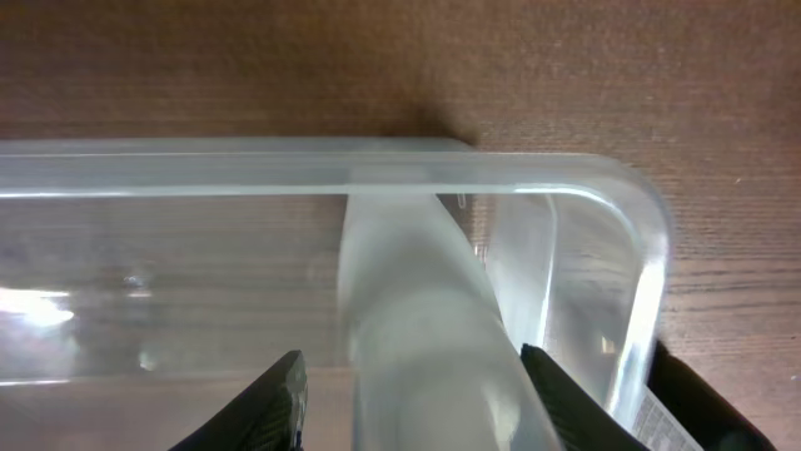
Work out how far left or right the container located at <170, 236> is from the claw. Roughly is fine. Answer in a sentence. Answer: For the fingers to line up with the container located at <170, 236>, the hand should shift 10 centimetres to the left.
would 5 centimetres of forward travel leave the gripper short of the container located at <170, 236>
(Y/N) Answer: Y
